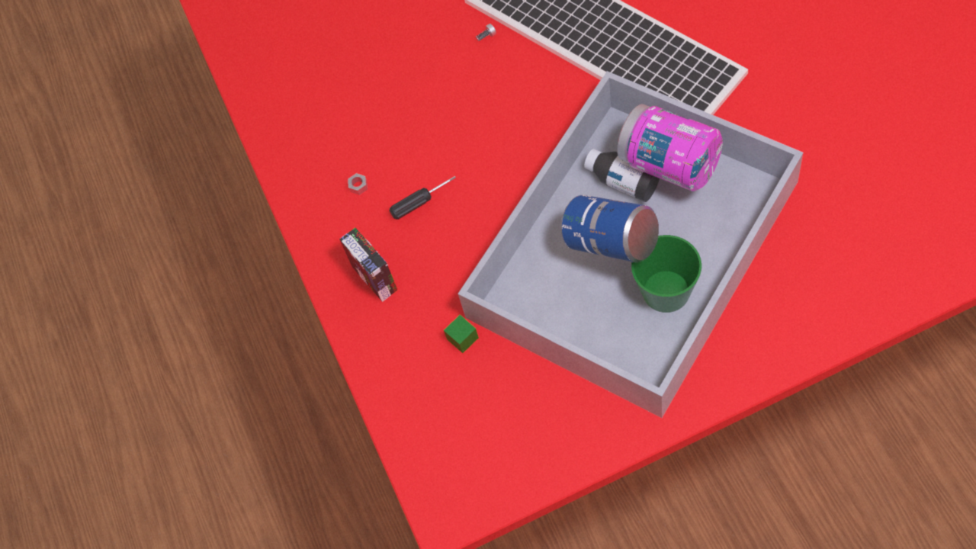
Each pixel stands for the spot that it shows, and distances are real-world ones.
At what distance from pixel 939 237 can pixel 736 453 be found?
30.58 inches

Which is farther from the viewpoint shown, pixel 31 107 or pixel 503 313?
pixel 31 107

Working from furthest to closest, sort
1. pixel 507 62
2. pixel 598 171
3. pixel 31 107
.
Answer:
pixel 31 107
pixel 507 62
pixel 598 171

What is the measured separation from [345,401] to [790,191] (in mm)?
1093

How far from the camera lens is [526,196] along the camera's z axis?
5.658 ft

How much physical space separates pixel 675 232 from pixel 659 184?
0.265 ft

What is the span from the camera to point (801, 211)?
5.735 feet

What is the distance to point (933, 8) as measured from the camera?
187.6 centimetres

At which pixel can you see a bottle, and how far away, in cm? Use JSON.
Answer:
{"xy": [621, 174], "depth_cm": 175.5}

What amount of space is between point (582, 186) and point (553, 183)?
0.047 meters

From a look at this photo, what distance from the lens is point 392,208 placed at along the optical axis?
1805 millimetres

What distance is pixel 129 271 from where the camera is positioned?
2.709m

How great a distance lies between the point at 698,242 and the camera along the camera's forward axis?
5.715ft

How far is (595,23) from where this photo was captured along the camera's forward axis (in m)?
1.918

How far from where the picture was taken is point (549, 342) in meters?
1.632

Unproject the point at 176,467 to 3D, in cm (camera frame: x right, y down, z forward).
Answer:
(-60.9, 37.8, 248.8)

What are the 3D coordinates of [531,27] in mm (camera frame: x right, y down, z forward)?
(66, -374, 1928)

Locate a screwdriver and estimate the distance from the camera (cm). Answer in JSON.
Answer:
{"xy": [412, 201], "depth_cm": 180.6}

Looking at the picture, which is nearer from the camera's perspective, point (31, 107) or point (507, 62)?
point (507, 62)
